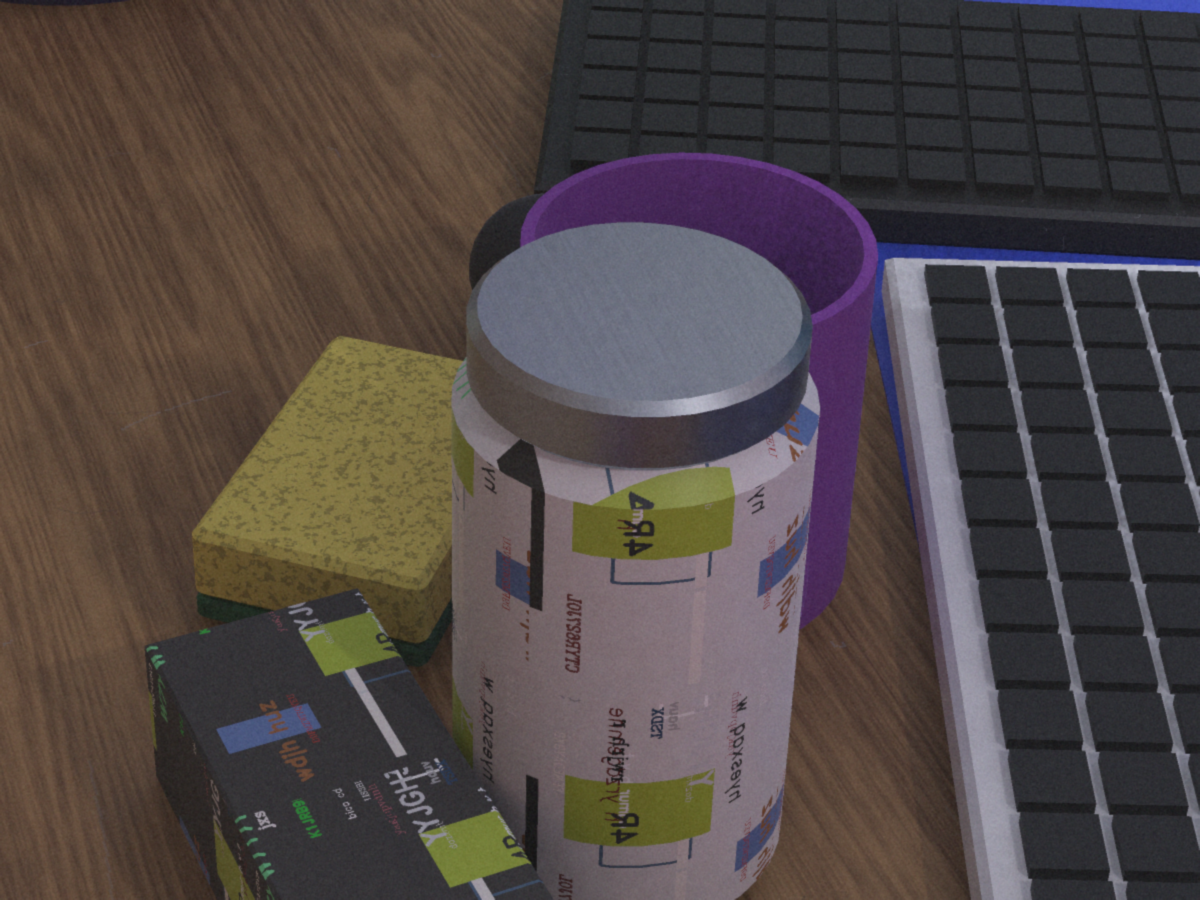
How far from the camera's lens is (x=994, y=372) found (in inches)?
26.65

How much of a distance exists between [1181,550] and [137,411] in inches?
10.29

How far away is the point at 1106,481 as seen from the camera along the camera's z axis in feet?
2.10

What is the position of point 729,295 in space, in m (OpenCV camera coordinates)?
(0.024, -0.028, 0.493)

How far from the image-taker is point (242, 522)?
607 millimetres

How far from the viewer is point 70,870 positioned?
1.814ft

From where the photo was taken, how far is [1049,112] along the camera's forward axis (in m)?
0.79

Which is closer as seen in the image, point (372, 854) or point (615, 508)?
point (615, 508)

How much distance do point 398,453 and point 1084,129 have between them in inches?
10.13

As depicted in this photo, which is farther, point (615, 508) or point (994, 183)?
point (994, 183)

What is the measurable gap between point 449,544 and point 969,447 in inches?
5.24

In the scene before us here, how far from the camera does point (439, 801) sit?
0.52 m

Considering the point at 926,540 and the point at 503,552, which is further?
the point at 926,540

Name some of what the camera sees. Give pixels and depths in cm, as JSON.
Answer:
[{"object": "jar", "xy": [632, 555], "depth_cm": 47.9}]

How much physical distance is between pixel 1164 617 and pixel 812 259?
114 millimetres

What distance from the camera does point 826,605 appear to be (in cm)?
62.8

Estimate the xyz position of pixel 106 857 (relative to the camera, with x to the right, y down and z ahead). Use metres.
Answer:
(-0.102, 0.084, 0.556)

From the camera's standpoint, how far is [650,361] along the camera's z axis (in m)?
0.47
